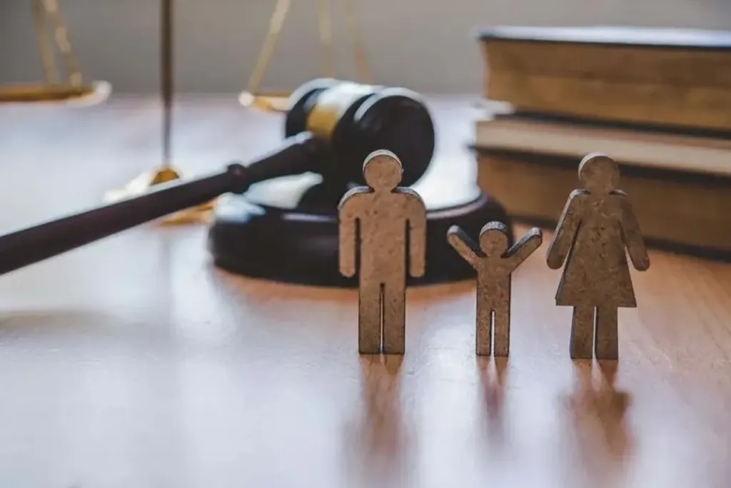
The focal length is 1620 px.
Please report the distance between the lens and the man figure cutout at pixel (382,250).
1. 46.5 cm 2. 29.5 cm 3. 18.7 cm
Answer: 1
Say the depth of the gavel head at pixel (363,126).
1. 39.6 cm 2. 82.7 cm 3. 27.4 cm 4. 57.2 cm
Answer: 4
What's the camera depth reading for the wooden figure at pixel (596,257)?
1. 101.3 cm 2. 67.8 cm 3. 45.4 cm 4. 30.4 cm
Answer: 3
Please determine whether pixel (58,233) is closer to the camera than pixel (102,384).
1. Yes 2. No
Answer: 2
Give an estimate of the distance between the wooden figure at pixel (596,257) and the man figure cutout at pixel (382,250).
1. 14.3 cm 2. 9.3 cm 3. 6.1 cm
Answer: 3
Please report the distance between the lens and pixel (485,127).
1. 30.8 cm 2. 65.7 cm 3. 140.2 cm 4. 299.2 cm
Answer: 2
